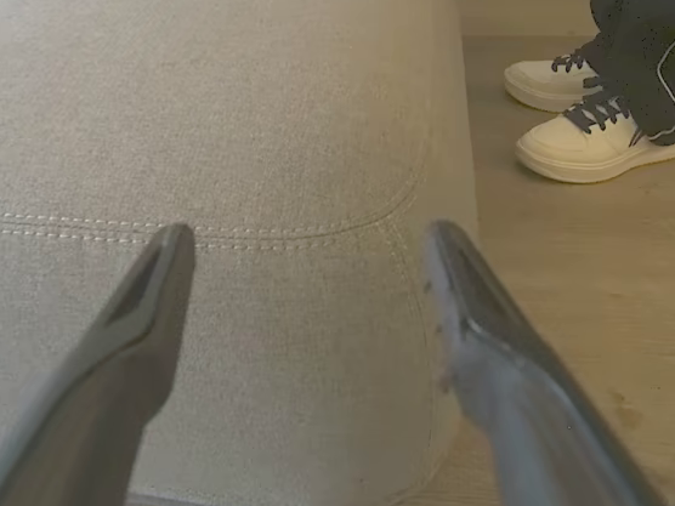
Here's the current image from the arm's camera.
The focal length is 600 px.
camera-to-surface at (378,358) distance: 13.3 inches
camera-nearest of the surface at (81,187) and the surface at (669,124): The surface at (81,187)
real distance the surface at (669,124) to the surface at (267,22): 25.8 inches
depth diff the surface at (508,161) - the surface at (267,22): 20.5 inches
Distance (the surface at (378,358), the surface at (81,187)): 7.4 inches
the surface at (86,206) depth value: 12.6 inches
the surface at (657,16) camera depth: 28.9 inches
